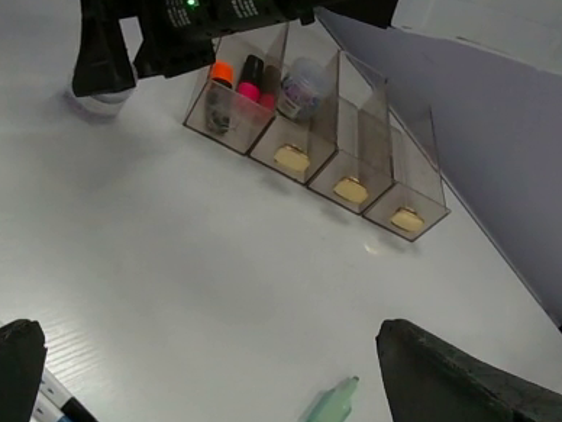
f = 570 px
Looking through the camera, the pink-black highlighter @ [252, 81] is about 0.707 metres away.
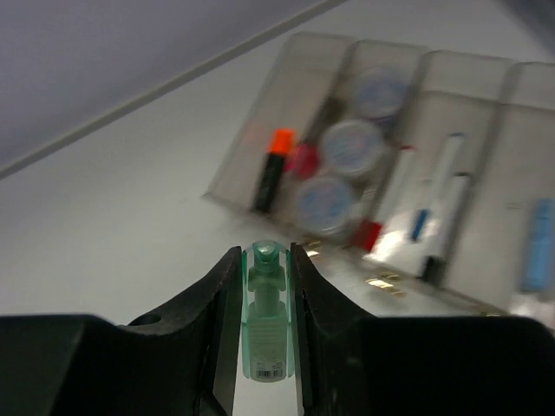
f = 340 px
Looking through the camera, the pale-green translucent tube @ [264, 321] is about 0.131 metres away.
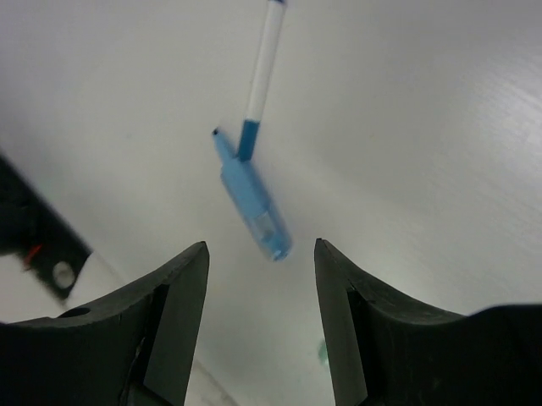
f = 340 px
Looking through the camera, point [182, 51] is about 0.293 metres away.
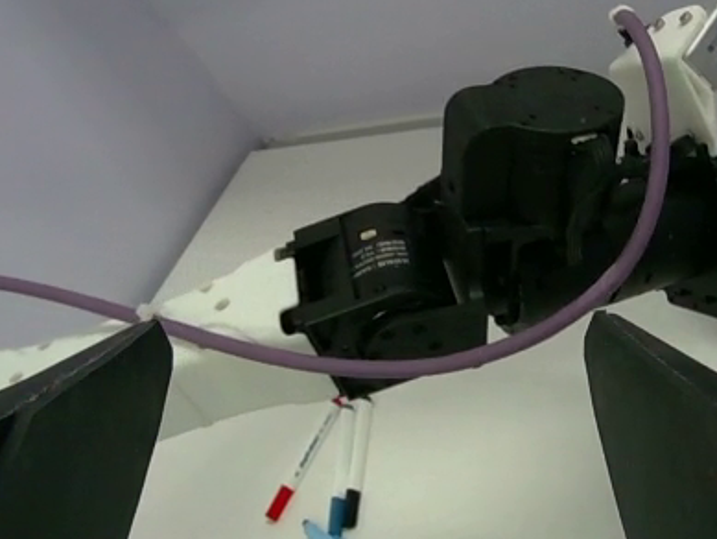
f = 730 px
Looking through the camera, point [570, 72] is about 0.301 metres away.
